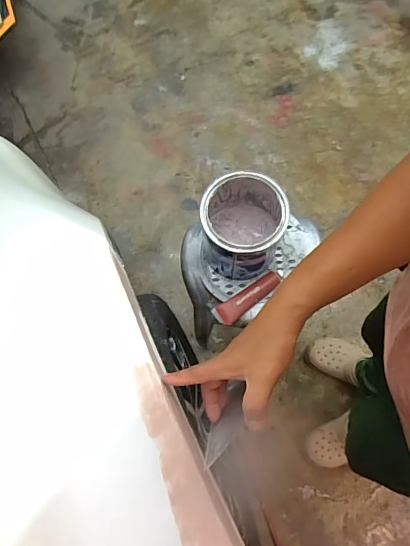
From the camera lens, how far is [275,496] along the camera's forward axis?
123.3 cm

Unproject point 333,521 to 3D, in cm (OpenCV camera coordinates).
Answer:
(36.9, 71.8, 121.7)

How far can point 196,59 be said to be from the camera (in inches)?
65.73

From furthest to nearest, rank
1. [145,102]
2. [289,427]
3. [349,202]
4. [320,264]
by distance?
1. [145,102]
2. [349,202]
3. [289,427]
4. [320,264]

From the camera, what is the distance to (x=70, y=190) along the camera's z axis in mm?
1595

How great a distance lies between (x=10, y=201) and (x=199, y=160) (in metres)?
1.056

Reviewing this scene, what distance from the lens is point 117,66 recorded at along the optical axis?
167.1 centimetres

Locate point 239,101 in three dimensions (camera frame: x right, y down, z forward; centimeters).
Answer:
(13.4, -65.8, 161.7)

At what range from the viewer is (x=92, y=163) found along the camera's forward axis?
1.578 metres

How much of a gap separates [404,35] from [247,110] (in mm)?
716

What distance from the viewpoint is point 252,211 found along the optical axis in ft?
3.089

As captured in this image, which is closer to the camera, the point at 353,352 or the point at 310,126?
the point at 353,352

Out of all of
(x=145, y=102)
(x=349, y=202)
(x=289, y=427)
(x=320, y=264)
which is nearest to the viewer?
(x=320, y=264)

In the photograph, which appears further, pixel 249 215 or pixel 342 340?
pixel 342 340

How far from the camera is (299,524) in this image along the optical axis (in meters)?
1.217

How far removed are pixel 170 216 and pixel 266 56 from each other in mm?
763

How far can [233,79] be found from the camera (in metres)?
1.644

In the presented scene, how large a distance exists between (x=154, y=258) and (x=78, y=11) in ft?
3.897

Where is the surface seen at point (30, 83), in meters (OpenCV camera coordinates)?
(-0.701, -0.763, 1.697)

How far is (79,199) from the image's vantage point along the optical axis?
1581 mm

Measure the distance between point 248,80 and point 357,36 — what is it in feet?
1.565

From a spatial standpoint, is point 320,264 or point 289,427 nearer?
point 320,264

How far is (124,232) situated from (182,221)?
224 millimetres
